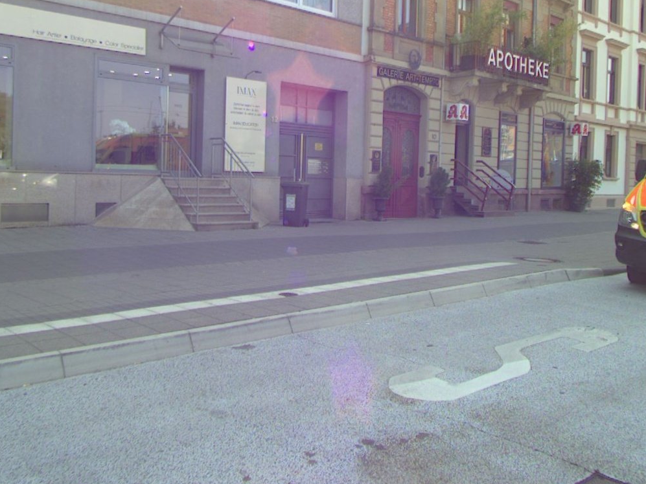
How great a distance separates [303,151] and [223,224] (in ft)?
17.1

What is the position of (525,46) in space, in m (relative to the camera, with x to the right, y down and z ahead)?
(7.03, -6.56, 22.44)

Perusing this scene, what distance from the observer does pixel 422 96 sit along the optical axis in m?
20.5

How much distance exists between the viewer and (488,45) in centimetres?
2070

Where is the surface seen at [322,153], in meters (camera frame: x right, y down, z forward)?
(-0.02, -2.44, 18.29)

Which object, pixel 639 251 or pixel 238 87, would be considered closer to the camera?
pixel 639 251

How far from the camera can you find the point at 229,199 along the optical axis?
562 inches

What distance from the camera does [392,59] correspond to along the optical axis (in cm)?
1872

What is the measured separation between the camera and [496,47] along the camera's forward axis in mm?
20956

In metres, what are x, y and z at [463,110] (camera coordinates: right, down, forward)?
(4.49, -4.08, 20.77)

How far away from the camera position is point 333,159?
18.6 metres

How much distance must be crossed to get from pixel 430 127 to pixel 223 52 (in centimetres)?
794

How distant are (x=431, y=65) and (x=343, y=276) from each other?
45.7 ft

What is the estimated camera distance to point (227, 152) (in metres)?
15.2

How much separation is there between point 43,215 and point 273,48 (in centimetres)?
705

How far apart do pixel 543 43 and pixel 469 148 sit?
15.0ft

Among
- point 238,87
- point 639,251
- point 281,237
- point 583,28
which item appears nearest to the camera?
point 639,251

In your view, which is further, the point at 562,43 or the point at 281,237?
the point at 562,43

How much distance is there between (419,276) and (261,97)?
30.9 feet

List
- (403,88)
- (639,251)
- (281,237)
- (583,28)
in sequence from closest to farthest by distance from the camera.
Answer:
(639,251) < (281,237) < (403,88) < (583,28)

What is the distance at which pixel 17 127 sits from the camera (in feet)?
39.0

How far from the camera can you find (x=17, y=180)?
12.0 meters

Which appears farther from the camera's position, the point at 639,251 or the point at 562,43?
the point at 562,43
